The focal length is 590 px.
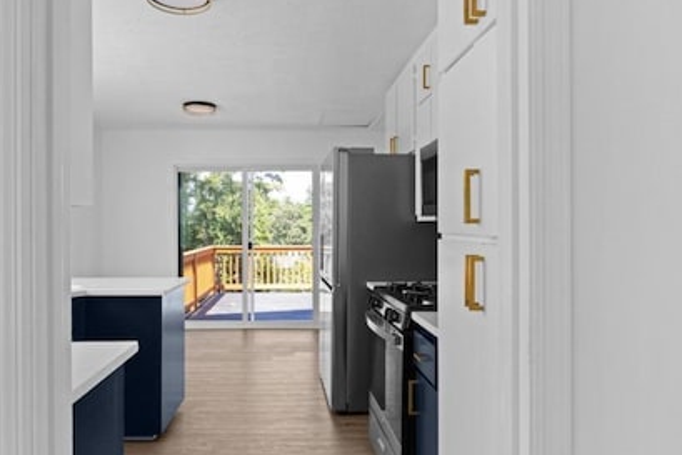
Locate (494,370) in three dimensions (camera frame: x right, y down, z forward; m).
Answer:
(0.33, 0.32, 1.32)

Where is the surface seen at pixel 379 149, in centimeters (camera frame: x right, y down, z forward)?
(43, -91, 686)

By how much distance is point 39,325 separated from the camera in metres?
0.82

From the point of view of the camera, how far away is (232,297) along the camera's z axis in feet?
22.8

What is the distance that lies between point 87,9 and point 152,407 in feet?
8.44

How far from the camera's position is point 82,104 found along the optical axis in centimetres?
112

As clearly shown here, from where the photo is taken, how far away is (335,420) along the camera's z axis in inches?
145

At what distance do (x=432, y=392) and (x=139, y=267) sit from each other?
5.28 m

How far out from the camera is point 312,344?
6.06 metres

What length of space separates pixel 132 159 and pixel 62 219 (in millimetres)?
6198

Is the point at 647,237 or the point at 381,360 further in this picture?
the point at 381,360

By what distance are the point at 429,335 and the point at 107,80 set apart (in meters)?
3.63

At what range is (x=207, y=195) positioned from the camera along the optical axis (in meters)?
6.88

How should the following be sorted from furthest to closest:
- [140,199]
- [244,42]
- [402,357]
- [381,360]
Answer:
1. [140,199]
2. [244,42]
3. [381,360]
4. [402,357]

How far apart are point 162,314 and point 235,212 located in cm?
372

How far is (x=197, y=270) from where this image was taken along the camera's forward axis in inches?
271

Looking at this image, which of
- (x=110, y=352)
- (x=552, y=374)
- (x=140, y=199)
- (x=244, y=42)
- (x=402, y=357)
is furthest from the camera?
(x=140, y=199)

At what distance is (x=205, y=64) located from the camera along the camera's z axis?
4176mm

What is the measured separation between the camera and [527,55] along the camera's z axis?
94cm

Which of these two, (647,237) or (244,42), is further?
(244,42)

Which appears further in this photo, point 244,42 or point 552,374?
point 244,42

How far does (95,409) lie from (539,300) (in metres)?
1.12

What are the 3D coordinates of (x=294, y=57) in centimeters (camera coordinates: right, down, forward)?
(-33, -117, 404)
